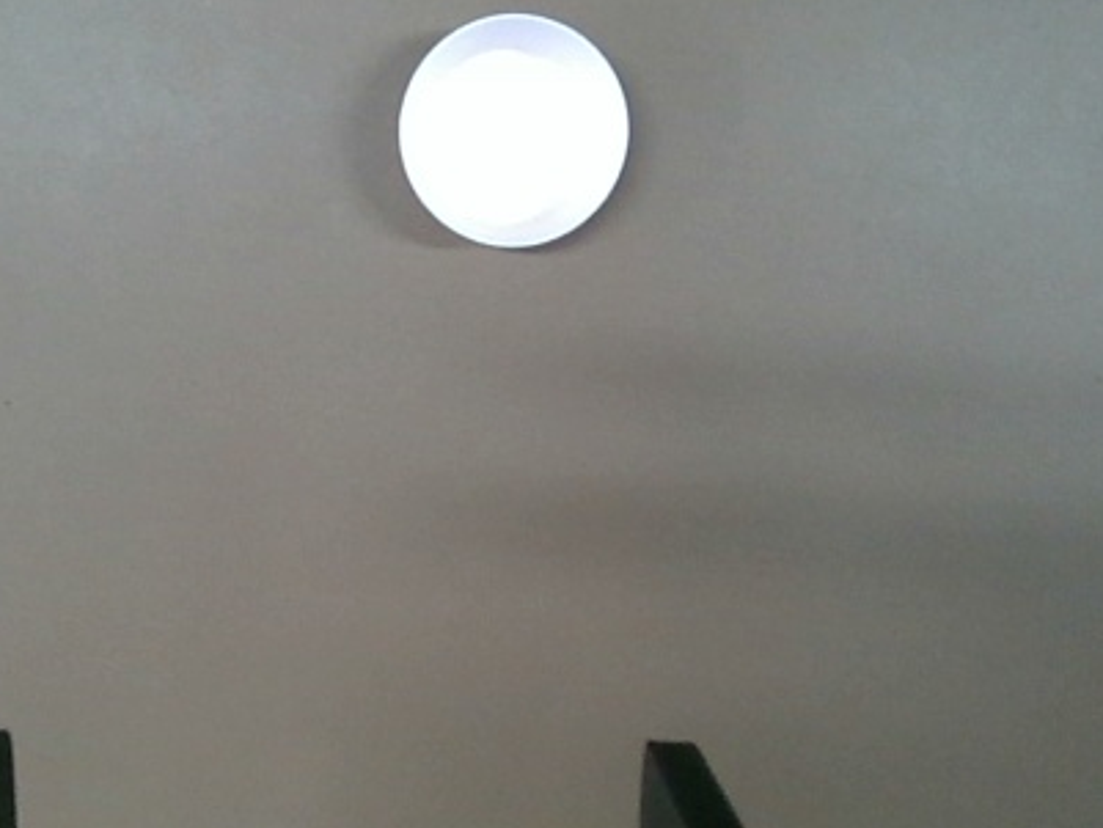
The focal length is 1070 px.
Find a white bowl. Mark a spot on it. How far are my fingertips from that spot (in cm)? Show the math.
Where the fingertips would meet: at (329, 802), depth ≈ 16.4 cm
White bowl: at (512, 114), depth ≈ 59.7 cm
Forward = object depth − fingertip depth = 59.7 − 16.4 = 43.3 cm
Right of the fingertips ≈ 7.6 cm
Down from the fingertips ≈ -22.2 cm
Distance = √(forward² + right² + down²) = √(43.3² + 7.6² + (-22.2)²) = 49.2 cm
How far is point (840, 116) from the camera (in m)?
0.604
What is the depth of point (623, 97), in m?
0.572
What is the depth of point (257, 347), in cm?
62.9
